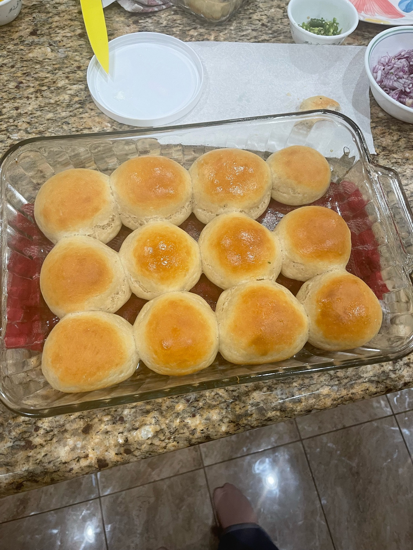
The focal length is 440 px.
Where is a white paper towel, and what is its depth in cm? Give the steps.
Position in the image: (279, 81)
Edge pixels: (204, 79), (368, 83)
Size in pixels = sqrt((368 - 204)**2 + (83 - 79)**2) = 164 px
Real size ~ 19.2 cm
Depth = focal length * real size / size in pixels = 440 * 19.2 / 164 = 51.5 cm
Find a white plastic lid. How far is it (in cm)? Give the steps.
Position in the image: (146, 79)
Edge pixels: (88, 85), (202, 73)
Size in pixels = sqrt((202 - 88)**2 + (85 - 73)**2) = 115 px
Real size ~ 13.1 cm
Depth = focal length * real size / size in pixels = 440 * 13.1 / 115 = 50.1 cm
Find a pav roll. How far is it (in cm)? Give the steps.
Position in the image: (260, 323)
Edge pixels: (218, 321), (307, 325)
Size in pixels = sqrt((307 - 218)**2 + (325 - 321)**2) = 89 px
Real size ~ 7.5 cm
Depth = focal length * real size / size in pixels = 440 * 7.5 / 89 = 37.1 cm
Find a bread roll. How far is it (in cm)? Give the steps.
Position in the image: (89, 352)
Edge pixels: (41, 367), (133, 338)
Size in pixels = sqrt((133 - 41)**2 + (367 - 338)**2) = 96 px
Real size ~ 7.7 cm
Depth = focal length * real size / size in pixels = 440 * 7.7 / 96 = 35.3 cm
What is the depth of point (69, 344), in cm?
35.3
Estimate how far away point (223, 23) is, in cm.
54.8
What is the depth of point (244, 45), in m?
0.527
